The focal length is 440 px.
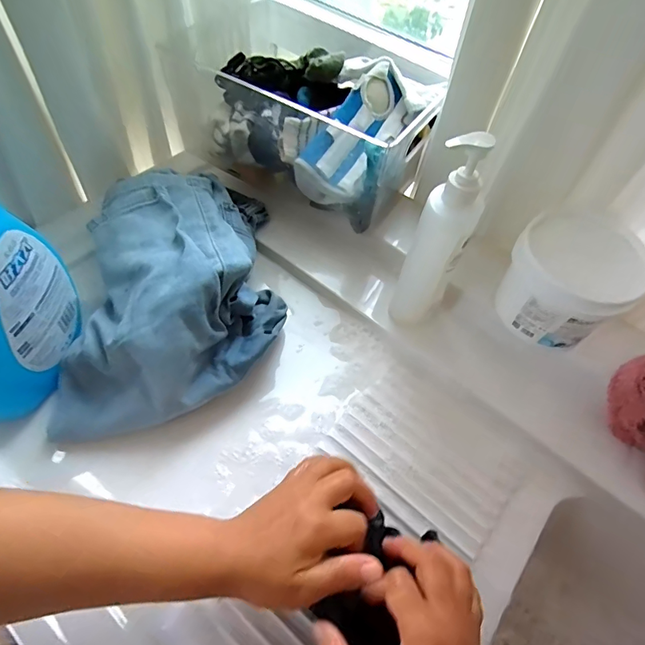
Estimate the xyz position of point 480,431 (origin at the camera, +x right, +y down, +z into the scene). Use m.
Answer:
(0.179, 0.124, 0.501)

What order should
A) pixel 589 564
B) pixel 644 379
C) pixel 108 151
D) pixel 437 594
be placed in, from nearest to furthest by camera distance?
pixel 437 594
pixel 644 379
pixel 589 564
pixel 108 151

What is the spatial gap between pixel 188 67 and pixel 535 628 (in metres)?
0.848

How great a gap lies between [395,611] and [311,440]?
19.0 cm

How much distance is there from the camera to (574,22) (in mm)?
371

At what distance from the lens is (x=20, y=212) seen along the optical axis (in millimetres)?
576

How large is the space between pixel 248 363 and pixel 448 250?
23.4 centimetres

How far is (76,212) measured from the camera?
631 millimetres

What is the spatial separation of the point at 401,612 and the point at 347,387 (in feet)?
0.785

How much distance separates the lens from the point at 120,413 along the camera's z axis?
43.2cm

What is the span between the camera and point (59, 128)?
55.0 cm

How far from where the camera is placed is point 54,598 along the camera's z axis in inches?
11.04

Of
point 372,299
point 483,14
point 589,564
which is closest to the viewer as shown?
point 483,14

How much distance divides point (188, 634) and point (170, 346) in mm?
240

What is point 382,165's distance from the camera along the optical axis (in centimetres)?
47.7

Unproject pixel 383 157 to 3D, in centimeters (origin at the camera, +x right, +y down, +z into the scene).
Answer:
(6.6, -17.7, 47.4)

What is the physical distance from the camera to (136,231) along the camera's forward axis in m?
0.518

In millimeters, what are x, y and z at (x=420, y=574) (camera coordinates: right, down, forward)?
(72, 184, 322)

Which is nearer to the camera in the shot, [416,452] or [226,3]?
[416,452]

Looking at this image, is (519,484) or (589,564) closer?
(519,484)

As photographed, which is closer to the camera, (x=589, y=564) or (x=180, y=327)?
(x=180, y=327)

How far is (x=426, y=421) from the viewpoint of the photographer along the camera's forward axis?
1.635 ft

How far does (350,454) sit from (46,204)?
51.5cm
